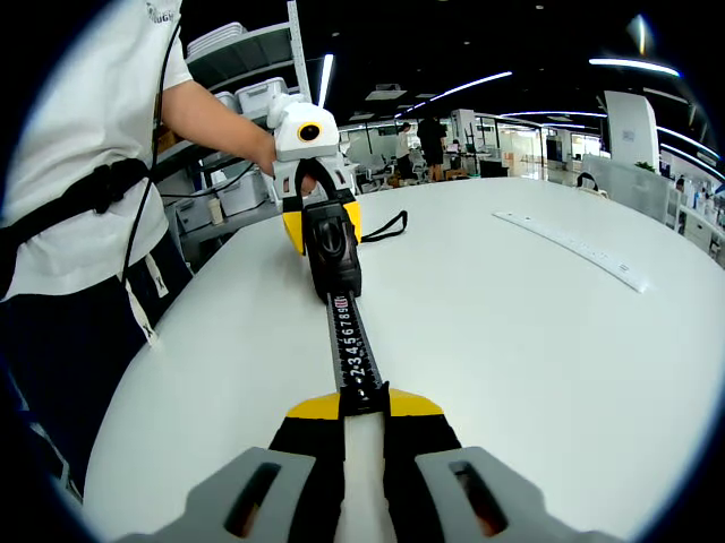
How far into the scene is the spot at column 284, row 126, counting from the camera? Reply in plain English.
The estimated depth of the spot at column 284, row 126 from the camera is 214 millimeters.
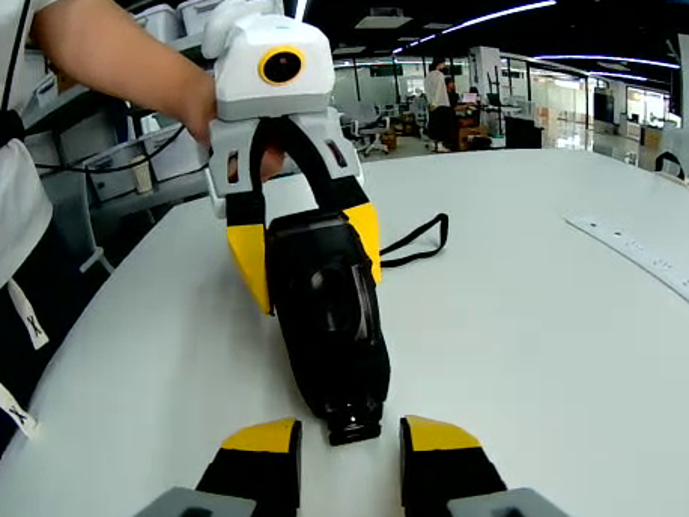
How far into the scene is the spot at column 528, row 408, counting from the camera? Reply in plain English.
The estimated depth of the spot at column 528, row 408 from the camera is 125 millimeters.
